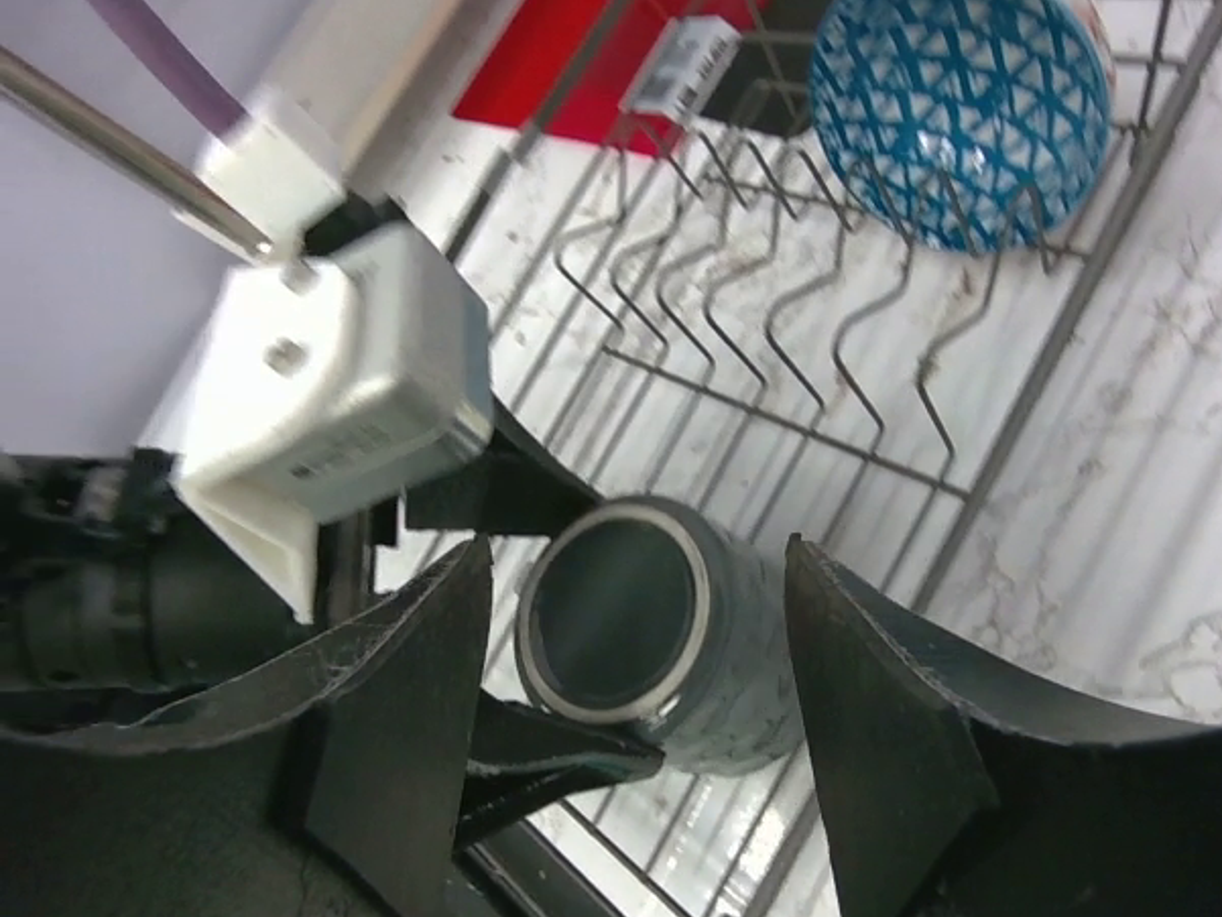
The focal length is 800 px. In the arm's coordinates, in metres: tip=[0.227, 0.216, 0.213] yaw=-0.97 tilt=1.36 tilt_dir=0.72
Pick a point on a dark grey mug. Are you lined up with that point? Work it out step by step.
Dark grey mug: at (653, 615)
Going straight down, the gripper lands at: (901, 701)
Error right in the picture ≈ -0.047 m
Error up in the picture ≈ 0.015 m
Picture right, in the arm's axes = (cos(yaw), sin(yaw)) = (cos(-0.97), sin(-0.97)) = (0.565, -0.825)
Picture up, in the arm's axes = (-sin(yaw), cos(yaw)) = (0.825, 0.565)
Move = error right × picture right + error up × picture up = -0.047 × (0.565, -0.825) + 0.015 × (0.825, 0.565) = (-0.014, 0.047) m
Goal = tip + move = (0.227, 0.216) + (-0.014, 0.047) = (0.213, 0.263) m
Distance to move = √((-0.014)² + 0.047²) = 0.049 m
Lined up (within 0.02 m)? 0.049 ≥ 0.02, so no
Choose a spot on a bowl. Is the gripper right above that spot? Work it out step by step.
Bowl: at (960, 72)
Going straight down, the gripper lands at: (901, 701)
Error right in the picture ≈ 0.076 m
Error up in the picture ≈ 0.234 m
Picture right, in the arm's axes = (cos(yaw), sin(yaw)) = (cos(-0.97), sin(-0.97)) = (0.565, -0.825)
Picture up, in the arm's axes = (-sin(yaw), cos(yaw)) = (0.825, 0.565)
Move = error right × picture right + error up × picture up = 0.076 × (0.565, -0.825) + 0.234 × (0.825, 0.565) = (0.236, 0.070) m
Goal = tip + move = (0.227, 0.216) + (0.236, 0.070) = (0.463, 0.286) m
Distance to move = √(0.236² + 0.070²) = 0.246 m
Lined up (within 0.02 m)? 0.246 ≥ 0.02, so no
